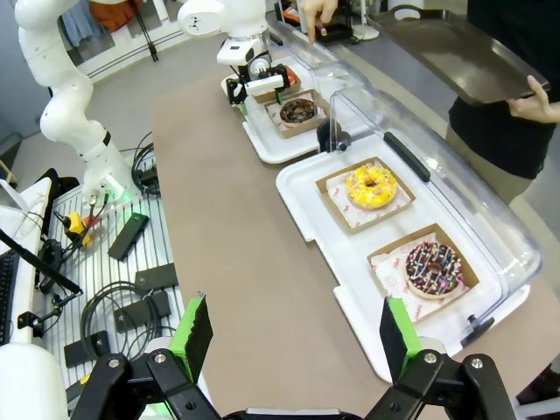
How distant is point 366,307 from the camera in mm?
466

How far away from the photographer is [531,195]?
141.3 cm

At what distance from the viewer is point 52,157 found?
2415mm

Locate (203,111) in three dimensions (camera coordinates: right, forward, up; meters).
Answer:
(-0.232, 0.857, 0.301)

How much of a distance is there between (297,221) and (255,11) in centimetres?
41.7

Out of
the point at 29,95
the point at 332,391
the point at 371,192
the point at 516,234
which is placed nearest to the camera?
the point at 516,234

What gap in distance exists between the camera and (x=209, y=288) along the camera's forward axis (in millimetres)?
536

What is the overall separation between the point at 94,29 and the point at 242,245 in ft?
12.045

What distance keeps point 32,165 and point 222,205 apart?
3048mm

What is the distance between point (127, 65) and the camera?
10.695 feet

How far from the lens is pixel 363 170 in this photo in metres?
0.596

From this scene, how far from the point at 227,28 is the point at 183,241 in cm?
43.8

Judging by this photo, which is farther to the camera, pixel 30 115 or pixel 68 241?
pixel 30 115

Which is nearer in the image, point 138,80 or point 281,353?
point 281,353

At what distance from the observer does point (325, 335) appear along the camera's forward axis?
456mm

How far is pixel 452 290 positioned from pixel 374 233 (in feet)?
0.559

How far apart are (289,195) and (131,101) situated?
2.699 metres

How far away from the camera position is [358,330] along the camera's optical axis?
43.3 cm

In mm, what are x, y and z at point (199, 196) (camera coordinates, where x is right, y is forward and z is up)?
(-182, 665, 44)

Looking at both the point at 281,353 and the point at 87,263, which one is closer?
the point at 281,353

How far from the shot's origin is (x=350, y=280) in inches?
19.55

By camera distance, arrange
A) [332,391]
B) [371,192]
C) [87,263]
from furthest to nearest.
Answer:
[87,263] → [371,192] → [332,391]

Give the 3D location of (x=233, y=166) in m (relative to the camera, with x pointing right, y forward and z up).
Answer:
(-0.115, 0.699, 0.112)
